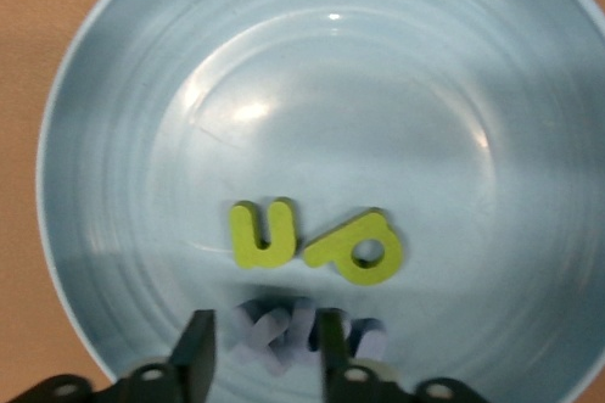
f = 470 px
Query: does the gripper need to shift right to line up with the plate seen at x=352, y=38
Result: Yes
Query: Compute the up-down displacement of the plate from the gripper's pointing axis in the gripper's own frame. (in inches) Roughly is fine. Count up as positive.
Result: +4
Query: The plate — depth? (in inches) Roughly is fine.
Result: 6
